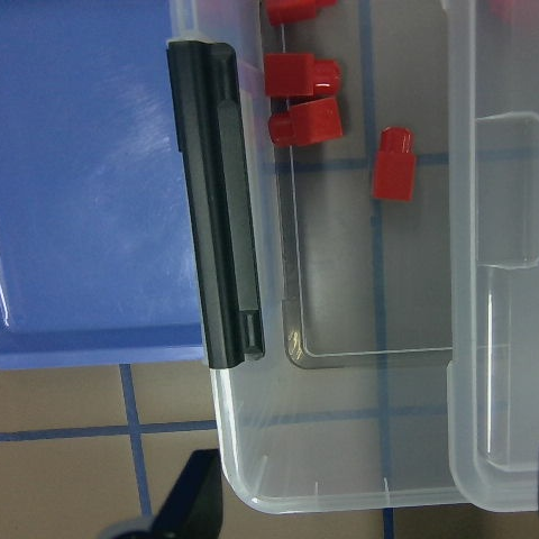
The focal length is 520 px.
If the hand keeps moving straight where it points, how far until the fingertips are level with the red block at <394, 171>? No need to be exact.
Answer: 26 centimetres.
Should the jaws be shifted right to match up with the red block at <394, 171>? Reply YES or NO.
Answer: YES.
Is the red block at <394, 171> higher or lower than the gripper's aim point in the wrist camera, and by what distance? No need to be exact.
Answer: Up 11 centimetres.
